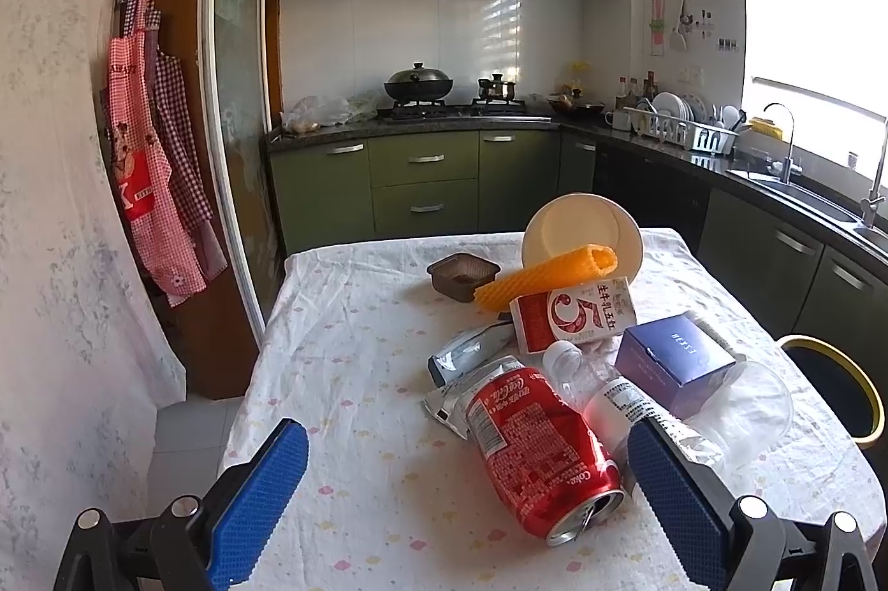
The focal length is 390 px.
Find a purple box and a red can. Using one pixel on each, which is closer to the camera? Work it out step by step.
Purple box: pixel (669, 358), depth ≈ 28.0 cm
Red can: pixel (552, 473), depth ≈ 20.2 cm
Depths: 20.2 < 28.0
Closer to the camera: red can
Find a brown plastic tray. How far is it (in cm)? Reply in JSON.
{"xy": [456, 277], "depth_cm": 46.8}
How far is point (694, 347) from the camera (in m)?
0.289
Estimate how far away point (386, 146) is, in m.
1.449
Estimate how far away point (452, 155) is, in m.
1.539
